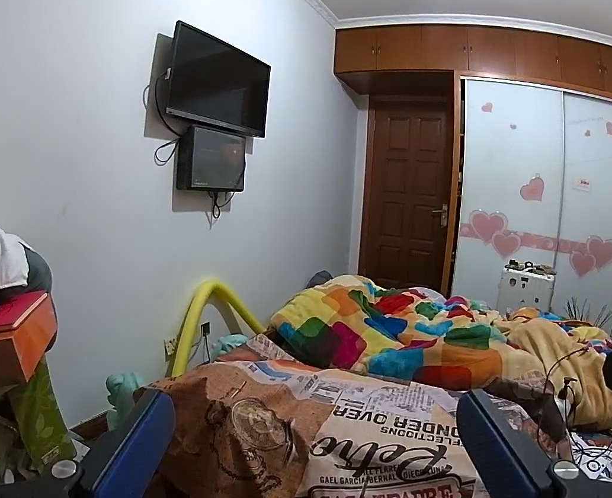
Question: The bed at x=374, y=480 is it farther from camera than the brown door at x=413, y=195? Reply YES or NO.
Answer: NO

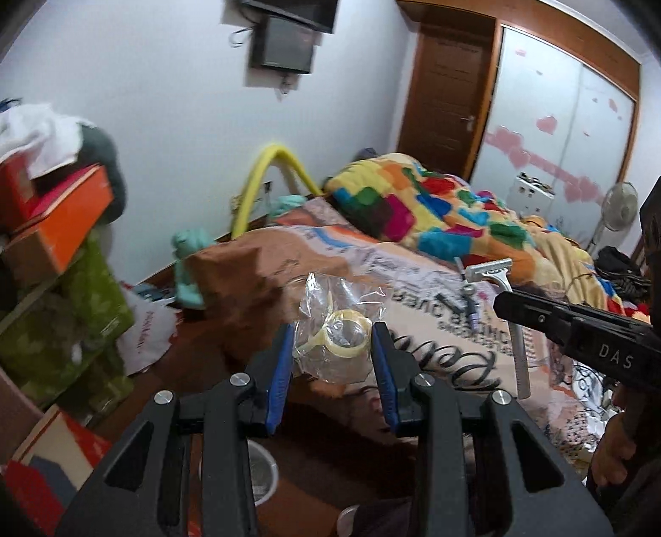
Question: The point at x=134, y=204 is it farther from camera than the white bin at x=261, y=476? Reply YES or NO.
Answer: YES

